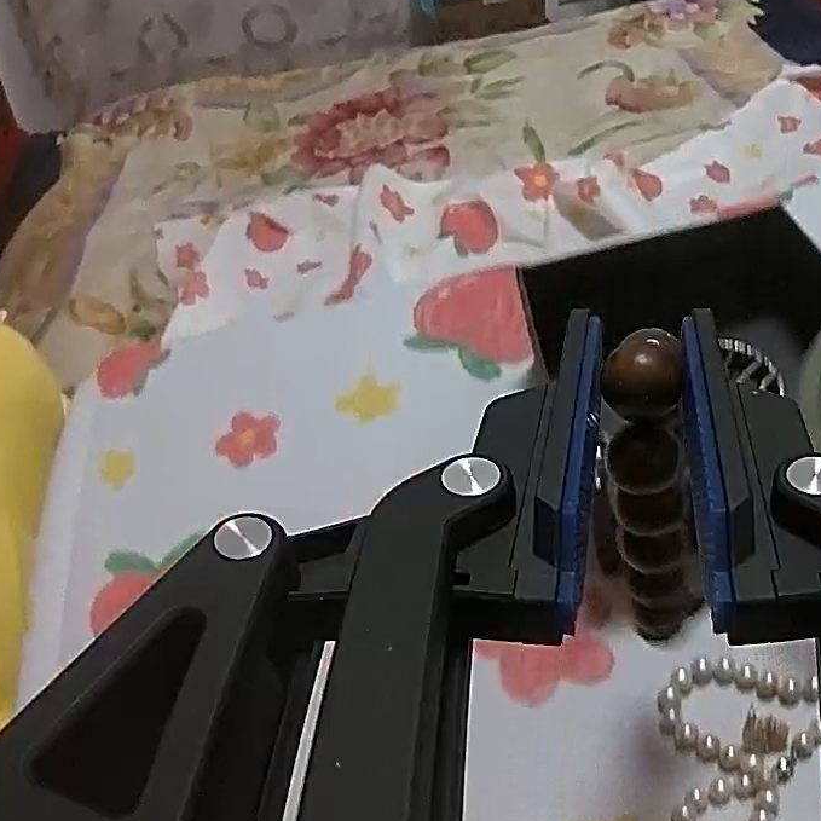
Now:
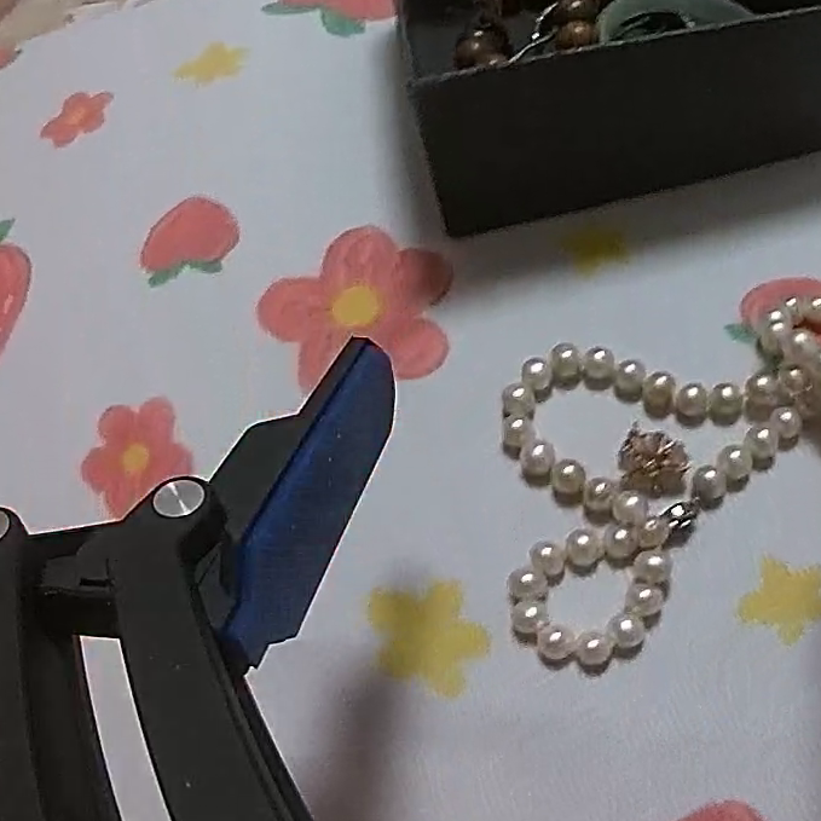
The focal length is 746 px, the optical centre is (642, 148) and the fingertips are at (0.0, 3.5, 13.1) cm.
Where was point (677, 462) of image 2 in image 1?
[782, 732]
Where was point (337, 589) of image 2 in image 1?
out of view
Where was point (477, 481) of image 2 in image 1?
[643, 752]
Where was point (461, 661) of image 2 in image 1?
out of view
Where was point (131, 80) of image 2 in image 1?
[292, 404]
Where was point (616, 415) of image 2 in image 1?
[737, 701]
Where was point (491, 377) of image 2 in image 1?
[648, 682]
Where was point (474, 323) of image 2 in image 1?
[631, 642]
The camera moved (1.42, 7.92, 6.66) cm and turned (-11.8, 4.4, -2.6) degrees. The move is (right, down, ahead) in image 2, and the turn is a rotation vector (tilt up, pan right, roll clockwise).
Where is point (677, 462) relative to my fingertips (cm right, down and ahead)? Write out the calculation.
In image 1: (782, 732)
Lens distortion: too large to triangulate
Depth by eye: about 15.2 cm
Right of the camera: about 0.8 cm
Down from the camera: about 6.8 cm
Offset = (right, down, depth) - fingertips = (0.8, 6.8, 15.2) - (0.0, 3.5, 13.1) = (0.8, 3.3, 2.1) cm
Is that point where the fingertips would close? no
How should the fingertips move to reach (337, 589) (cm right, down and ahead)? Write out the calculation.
In image 1: out of view, so can't triangulate
Depth by eye: about 13.0 cm
Right of the camera: about -6.5 cm
Down from the camera: about 9.5 cm
Offset = (right, down, depth) - fingertips = (-6.5, 9.5, 13.0) - (0.0, 3.5, 13.1) = (-6.5, 6.0, -0.1) cm
Is that point where the fingertips would close? no
